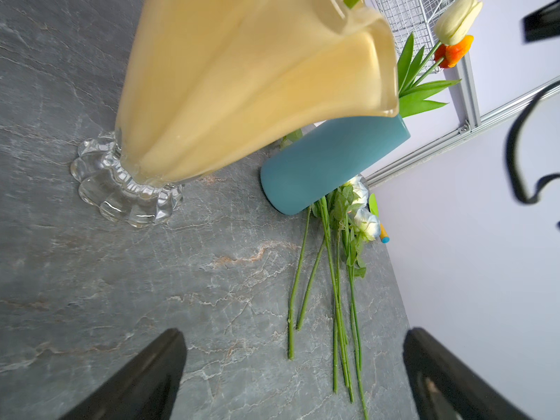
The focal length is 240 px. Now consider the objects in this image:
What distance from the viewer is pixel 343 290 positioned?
18.25 inches

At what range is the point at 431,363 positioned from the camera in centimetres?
7.4

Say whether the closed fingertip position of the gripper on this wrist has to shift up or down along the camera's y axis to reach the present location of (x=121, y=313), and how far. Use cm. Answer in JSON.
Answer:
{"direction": "down", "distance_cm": 2.6}

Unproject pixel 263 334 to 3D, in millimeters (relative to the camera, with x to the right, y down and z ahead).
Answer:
(-19, 138, 283)

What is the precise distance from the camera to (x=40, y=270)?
0.17m

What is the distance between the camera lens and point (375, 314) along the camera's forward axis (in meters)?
0.53

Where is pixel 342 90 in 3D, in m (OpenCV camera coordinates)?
(0.031, -0.054, 0.112)

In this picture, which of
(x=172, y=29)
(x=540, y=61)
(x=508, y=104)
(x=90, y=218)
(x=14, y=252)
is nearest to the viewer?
(x=172, y=29)

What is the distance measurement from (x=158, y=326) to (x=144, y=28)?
0.20 metres

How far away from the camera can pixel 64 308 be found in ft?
0.55

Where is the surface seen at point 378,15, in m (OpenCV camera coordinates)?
(0.036, -0.067, 0.084)

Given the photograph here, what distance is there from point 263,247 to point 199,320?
0.415 feet

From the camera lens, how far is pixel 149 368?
0.08 meters

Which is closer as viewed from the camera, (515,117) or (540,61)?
(540,61)

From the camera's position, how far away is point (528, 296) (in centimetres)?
56.2

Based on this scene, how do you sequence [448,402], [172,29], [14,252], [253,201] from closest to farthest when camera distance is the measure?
[448,402] → [172,29] → [14,252] → [253,201]

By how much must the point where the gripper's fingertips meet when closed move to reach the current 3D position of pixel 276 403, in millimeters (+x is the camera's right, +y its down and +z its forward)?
(-8, 149, 165)

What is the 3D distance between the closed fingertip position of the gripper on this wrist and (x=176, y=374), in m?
0.05

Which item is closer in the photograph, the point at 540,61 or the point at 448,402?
the point at 448,402

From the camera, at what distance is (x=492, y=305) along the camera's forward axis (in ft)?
1.97

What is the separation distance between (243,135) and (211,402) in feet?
0.71

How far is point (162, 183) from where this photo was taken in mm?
203

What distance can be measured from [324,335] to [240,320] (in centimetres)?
16.8

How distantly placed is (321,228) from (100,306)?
14.99 inches

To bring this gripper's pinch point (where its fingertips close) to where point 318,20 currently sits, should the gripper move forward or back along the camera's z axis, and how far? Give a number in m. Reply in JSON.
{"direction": "back", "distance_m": 0.023}

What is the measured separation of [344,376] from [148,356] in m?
0.36

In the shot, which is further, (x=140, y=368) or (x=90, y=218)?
(x=90, y=218)
